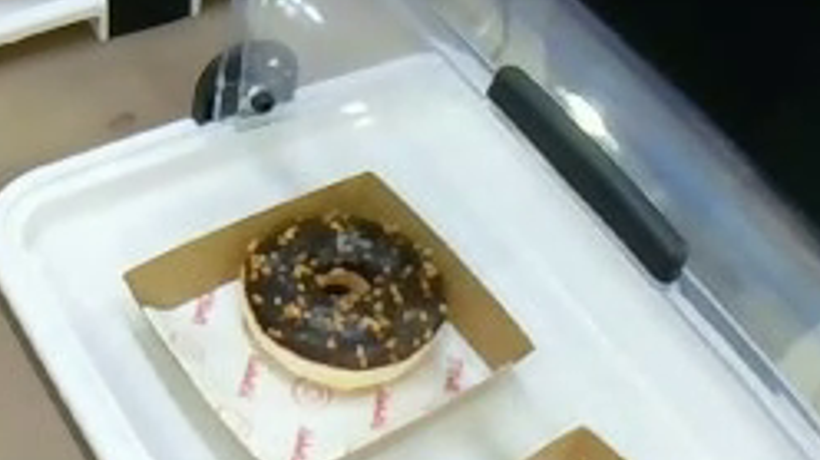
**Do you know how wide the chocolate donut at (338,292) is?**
Around 3.5 in.

